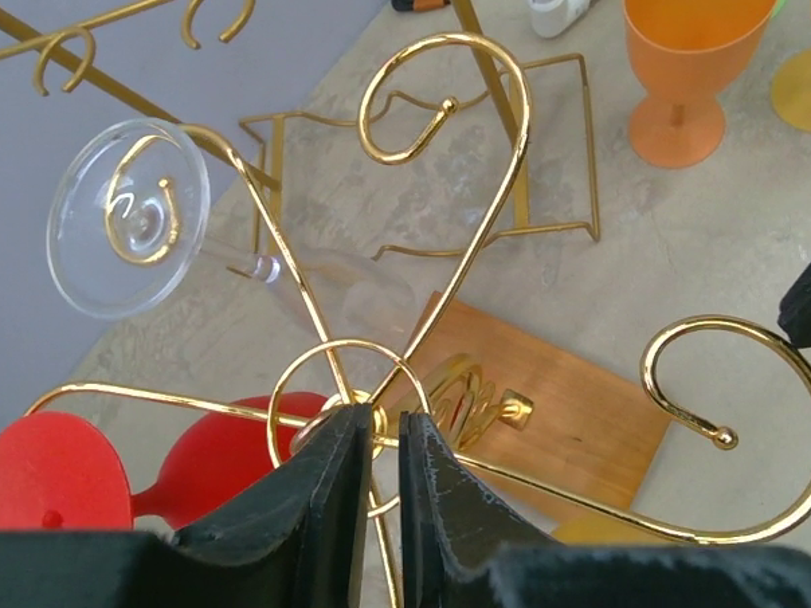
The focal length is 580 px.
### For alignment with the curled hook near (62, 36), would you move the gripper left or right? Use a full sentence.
To bring the tool in line with the curled hook near (62, 36), nudge it left.

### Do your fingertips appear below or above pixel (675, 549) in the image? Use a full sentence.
The fingertips appear above pixel (675, 549) in the image.

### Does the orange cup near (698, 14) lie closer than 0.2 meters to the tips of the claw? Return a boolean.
false

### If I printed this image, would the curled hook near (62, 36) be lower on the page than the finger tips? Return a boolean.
False.

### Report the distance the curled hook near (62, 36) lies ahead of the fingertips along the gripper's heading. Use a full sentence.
To be level with the curled hook near (62, 36), the gripper must still advance 0.181 meters.

